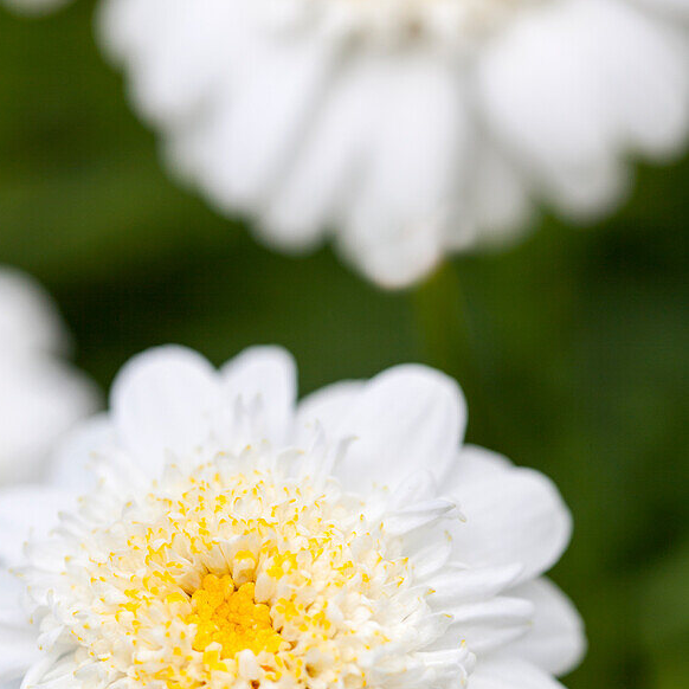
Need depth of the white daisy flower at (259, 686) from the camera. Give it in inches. 5.6 inches
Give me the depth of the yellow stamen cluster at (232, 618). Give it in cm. 14.5 centimeters
